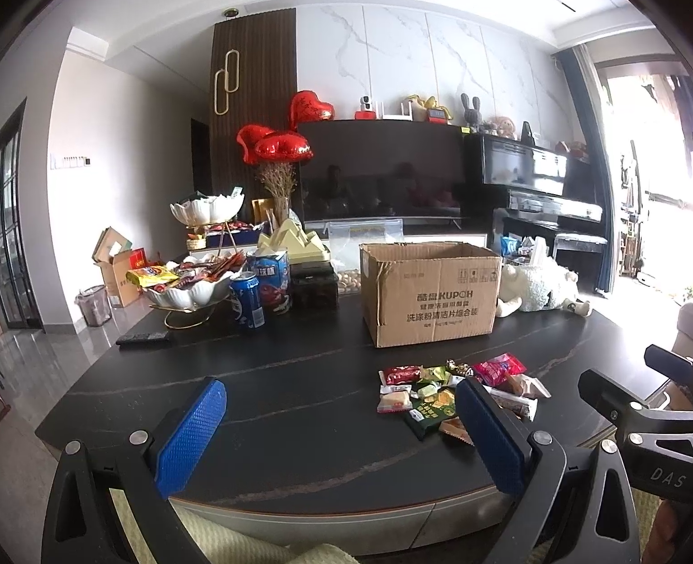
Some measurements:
What is the direct line distance between the spot at (158,198) and the spot at (523,254), in feet? A rough figure will do. Number only. 11
What is the direct line distance between the spot at (523,177) and the spot at (162,101), in feet? A rough figure will do. Number only. 13
What is the direct line distance between the spot at (156,155) and the spot at (119,357), in feet? A rough figure will do. Number only. 10
Need depth of the spot at (523,177) from the camera. In feet, please. A rough figure will do. Number only. 6
Estimate how far from the lens the spot at (162,101) is. In feet, please. A rough figure will do. Number only. 8
Quick one: depth of the spot at (158,198), in feet? A rough figure will do. Number only. 9
